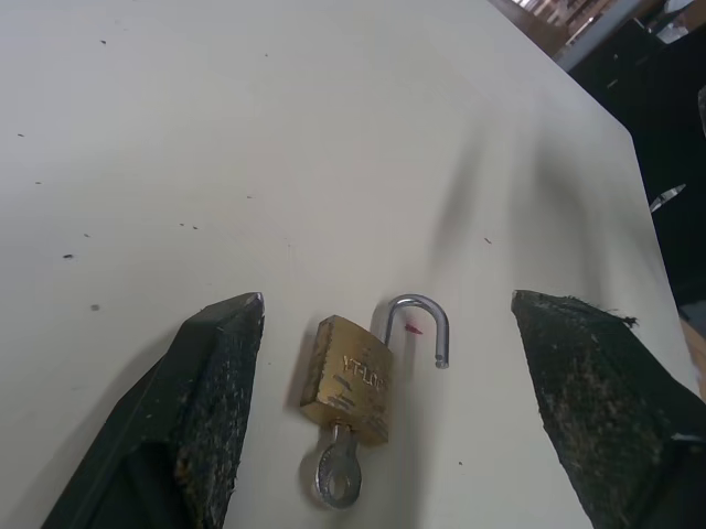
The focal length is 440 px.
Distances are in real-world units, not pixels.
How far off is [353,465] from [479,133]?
0.681 feet

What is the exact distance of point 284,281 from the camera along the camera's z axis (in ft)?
0.386

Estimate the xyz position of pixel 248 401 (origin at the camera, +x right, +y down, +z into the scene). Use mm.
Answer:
(-22, 28, 90)

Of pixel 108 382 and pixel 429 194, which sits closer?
pixel 108 382

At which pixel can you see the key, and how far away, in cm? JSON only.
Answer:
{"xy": [337, 476], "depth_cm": 9.4}

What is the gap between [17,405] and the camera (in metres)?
0.074

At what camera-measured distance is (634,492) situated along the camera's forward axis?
0.061m

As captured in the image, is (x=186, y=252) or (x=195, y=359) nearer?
(x=195, y=359)

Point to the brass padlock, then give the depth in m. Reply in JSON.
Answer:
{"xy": [348, 381], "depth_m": 0.101}

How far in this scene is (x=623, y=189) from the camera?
1.176ft

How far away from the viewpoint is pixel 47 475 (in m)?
0.071

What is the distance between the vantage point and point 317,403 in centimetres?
9.6

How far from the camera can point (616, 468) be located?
64 millimetres

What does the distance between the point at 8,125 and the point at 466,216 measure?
0.159 metres

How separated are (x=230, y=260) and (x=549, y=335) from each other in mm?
77

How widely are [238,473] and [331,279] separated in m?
0.058

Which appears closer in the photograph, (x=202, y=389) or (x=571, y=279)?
(x=202, y=389)

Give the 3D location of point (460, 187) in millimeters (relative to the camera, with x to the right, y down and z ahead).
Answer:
(50, -37, 202)

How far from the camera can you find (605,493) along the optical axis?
6.7 cm
